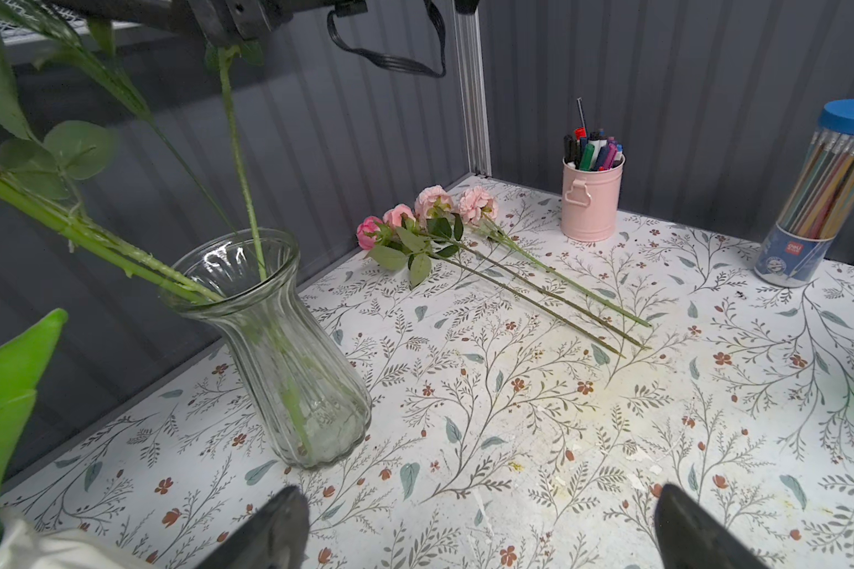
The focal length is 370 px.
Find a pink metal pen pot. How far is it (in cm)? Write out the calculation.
Position in the image: (589, 189)
Edge pixels: (591, 241), (593, 171)
Size in the image = sqrt((593 - 591)**2 + (241 - 171)**2) = 70 px
Real size ~ 10.8 cm
Depth = focal length * real size / size in the image = 370 * 10.8 / 70 = 57.1 cm
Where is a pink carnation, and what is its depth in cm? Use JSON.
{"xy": [479, 203], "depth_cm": 67.1}
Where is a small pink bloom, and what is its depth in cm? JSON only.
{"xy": [394, 217], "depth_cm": 65.3}
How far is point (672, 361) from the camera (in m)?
0.432
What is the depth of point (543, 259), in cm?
59.9
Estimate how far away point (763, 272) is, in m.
0.509
